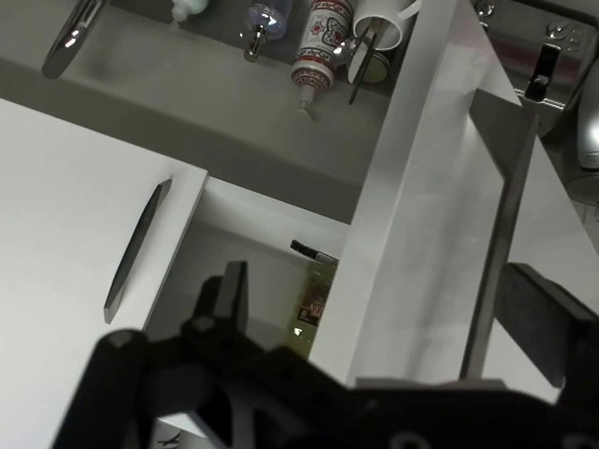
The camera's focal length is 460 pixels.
1. Using depth, how far is the spot at pixel (x=100, y=68) from the spot at pixel (x=432, y=418)?
1.045m
2. Using depth, how far is the spot at pixel (x=362, y=420) from the spot at pixel (x=19, y=209)?
0.587m
3. Using depth, how far is the spot at pixel (x=316, y=322) from the spot at pixel (x=266, y=229)?
0.178m
4. Depth estimate for the spot at pixel (x=19, y=209), please.
0.545m
5. Let me know how far beyond the spot at pixel (x=432, y=418) the spot at pixel (x=521, y=264) sits along the viewing direction.
0.066m
6. What's the camera depth reading for the spot at pixel (x=362, y=420)?
0.078m
7. How far into the scene is the spot at pixel (x=266, y=229), counting from the camera?
0.702m
